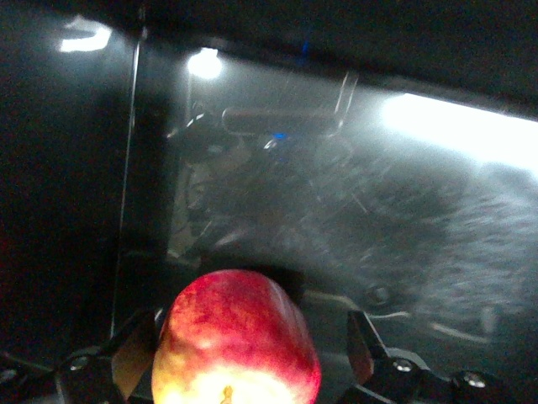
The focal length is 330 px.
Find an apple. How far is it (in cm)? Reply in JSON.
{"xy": [236, 345], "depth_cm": 12.0}
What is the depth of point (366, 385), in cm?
9.0
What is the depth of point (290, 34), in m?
0.134
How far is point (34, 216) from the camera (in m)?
0.119
